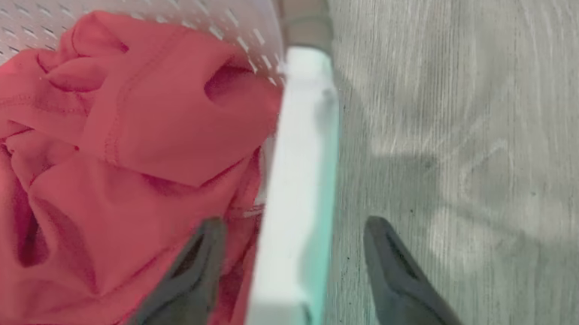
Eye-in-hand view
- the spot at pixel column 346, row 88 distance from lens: 23.5 cm
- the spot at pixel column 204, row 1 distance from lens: 13.8 cm
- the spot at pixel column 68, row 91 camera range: 16.4 cm
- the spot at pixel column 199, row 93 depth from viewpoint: 13.6 cm
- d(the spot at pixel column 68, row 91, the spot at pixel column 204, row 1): 7.7 cm
